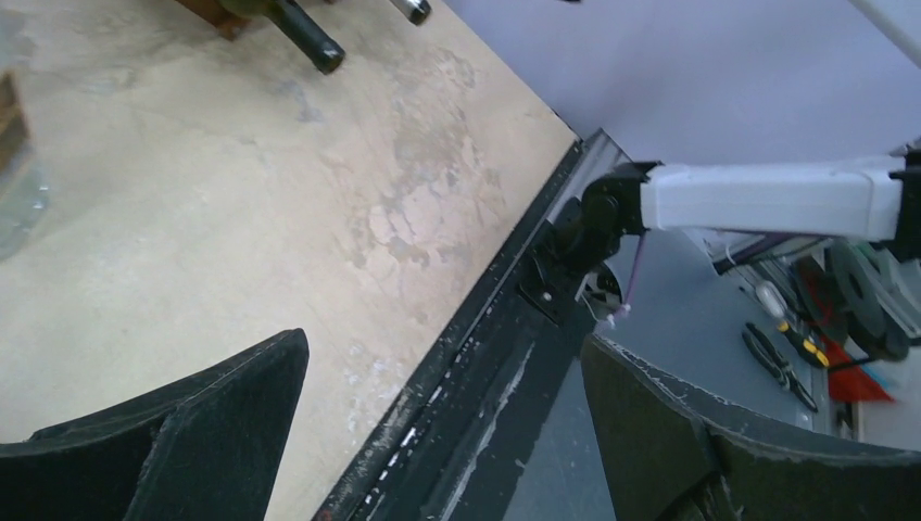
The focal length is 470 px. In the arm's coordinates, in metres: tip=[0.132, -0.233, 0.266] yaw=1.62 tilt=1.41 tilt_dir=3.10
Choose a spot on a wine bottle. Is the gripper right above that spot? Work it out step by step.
Wine bottle: pixel (312, 38)
Spot straight below the gripper: (278, 455)
Error right in the image ≈ -0.057 m (measured in the arm's xy plane; from this camera angle, the point appears right of the landing spot)
Error up in the image ≈ 0.329 m
Image right, in the arm's axes = (cos(yaw), sin(yaw)) = (cos(1.62), sin(1.62)) = (-0.049, 0.999)
Image up, in the arm's axes = (-sin(yaw), cos(yaw)) = (-0.999, -0.049)
Move = error right × image right + error up × image up = -0.057 × (-0.049, 0.999) + 0.329 × (-0.999, -0.049) = (-0.326, -0.073) m
New position = tip + move = (0.132, -0.233) + (-0.326, -0.073) = (-0.194, -0.306) m
Distance to move = √((-0.326)² + (-0.073)²) = 0.334 m
Lined up (within 0.02 m)? 0.334 ≥ 0.02, so no
